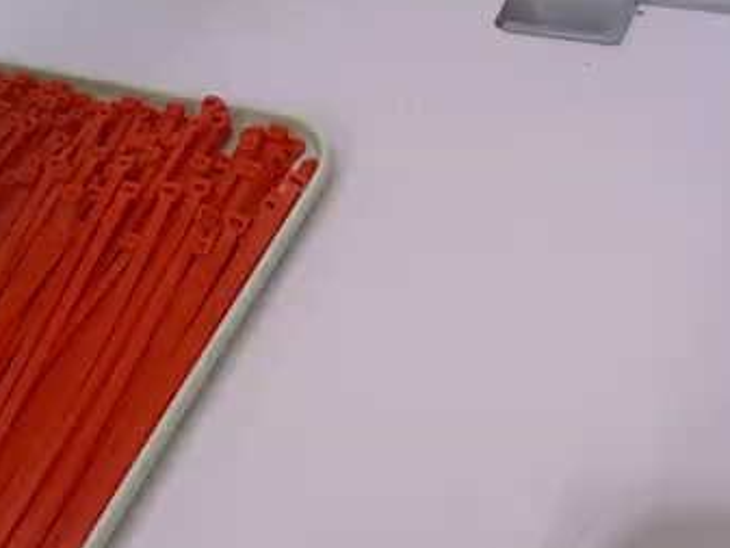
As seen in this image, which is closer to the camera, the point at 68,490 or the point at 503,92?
the point at 68,490

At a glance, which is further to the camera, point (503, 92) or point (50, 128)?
point (50, 128)

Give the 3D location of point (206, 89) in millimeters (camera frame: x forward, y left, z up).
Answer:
(453, 82, 94)

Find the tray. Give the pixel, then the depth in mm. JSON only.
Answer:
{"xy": [189, 390], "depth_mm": 329}

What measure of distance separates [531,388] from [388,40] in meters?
0.219

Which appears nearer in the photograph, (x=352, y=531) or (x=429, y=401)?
(x=352, y=531)

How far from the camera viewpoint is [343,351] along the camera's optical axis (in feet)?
1.103

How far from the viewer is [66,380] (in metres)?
0.344

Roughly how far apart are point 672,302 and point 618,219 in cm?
4.5

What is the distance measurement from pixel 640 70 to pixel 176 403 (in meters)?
0.255

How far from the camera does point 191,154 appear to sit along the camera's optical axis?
406 millimetres

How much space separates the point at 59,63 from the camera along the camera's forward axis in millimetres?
495

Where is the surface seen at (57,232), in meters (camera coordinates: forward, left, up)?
(0.389, 0.139, 0.018)

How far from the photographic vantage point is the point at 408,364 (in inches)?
12.83

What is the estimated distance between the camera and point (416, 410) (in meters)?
0.313

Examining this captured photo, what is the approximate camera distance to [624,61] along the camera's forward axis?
0.405 metres

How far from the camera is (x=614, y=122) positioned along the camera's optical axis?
0.382 m

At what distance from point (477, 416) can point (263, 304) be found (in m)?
0.107
